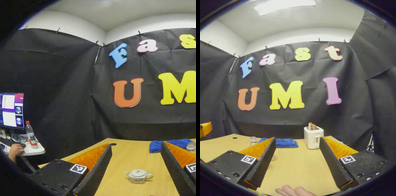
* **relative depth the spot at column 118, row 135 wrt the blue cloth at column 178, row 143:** 43.0 cm.
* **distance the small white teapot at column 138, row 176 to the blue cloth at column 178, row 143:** 41.1 cm.
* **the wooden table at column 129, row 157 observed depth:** 43.7 cm.
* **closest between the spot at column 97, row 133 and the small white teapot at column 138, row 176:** The small white teapot at column 138, row 176.
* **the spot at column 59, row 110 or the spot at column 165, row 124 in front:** The spot at column 165, row 124.
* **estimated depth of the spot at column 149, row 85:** 71.0 cm.
